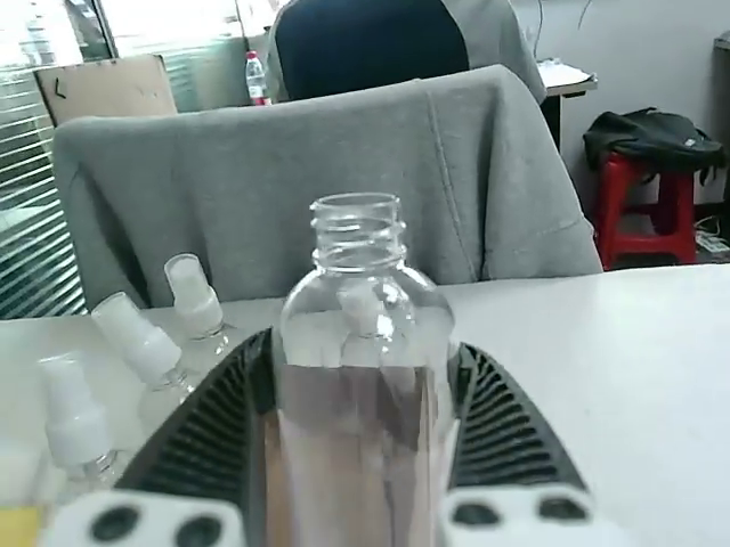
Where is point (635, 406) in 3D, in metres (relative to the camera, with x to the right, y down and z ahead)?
(0.177, 0.090, 0.352)

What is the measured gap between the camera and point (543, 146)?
47.4 centimetres

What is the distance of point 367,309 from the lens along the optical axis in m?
0.110

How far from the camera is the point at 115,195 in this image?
499 mm

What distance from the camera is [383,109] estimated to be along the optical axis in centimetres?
45.2

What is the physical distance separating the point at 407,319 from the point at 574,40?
6.276 ft

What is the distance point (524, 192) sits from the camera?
1.579 feet

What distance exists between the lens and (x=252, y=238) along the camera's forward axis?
49.8cm

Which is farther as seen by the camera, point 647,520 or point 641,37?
point 641,37

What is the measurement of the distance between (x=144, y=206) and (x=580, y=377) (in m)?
0.418

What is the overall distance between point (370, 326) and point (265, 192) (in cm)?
38.7

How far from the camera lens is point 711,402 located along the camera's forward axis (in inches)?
13.66

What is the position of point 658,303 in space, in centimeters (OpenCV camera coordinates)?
(25.0, 2.6, 45.6)

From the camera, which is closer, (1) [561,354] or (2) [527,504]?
(2) [527,504]

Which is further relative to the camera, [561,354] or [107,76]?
[107,76]

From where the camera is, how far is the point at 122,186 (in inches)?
19.38

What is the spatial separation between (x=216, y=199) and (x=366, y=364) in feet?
1.350

